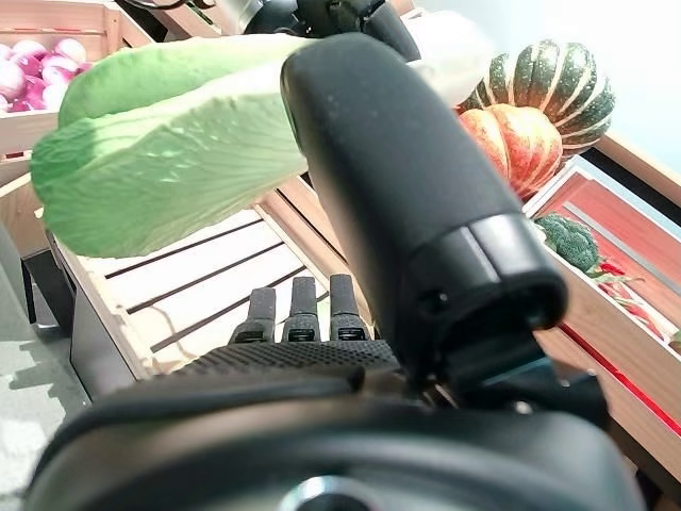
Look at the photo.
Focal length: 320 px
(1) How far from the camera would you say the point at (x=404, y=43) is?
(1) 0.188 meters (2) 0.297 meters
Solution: (1) 0.188 meters
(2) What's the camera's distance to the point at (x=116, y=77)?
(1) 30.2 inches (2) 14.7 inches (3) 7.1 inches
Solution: (3) 7.1 inches
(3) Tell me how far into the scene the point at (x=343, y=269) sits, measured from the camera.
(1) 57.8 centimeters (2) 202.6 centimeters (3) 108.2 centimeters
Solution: (1) 57.8 centimeters
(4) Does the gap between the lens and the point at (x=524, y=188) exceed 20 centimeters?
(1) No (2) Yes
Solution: (2) Yes
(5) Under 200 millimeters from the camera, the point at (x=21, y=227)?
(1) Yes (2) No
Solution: (2) No
